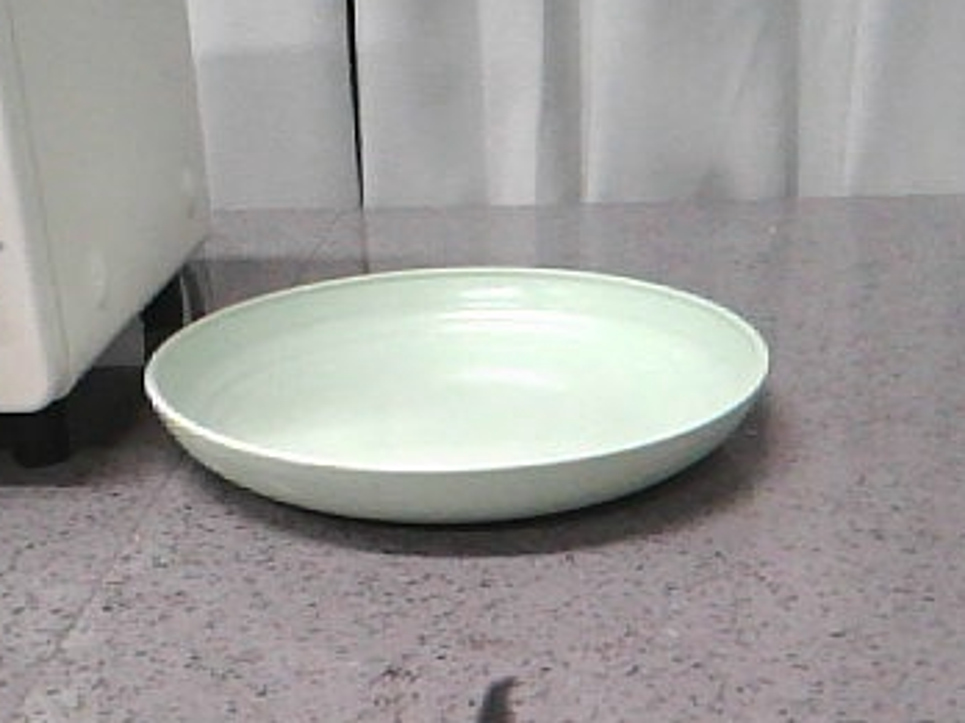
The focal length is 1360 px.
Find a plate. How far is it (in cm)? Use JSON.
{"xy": [450, 394], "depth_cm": 47.2}
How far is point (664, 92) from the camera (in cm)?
71.6
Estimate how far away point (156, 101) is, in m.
0.50
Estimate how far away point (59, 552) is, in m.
0.38
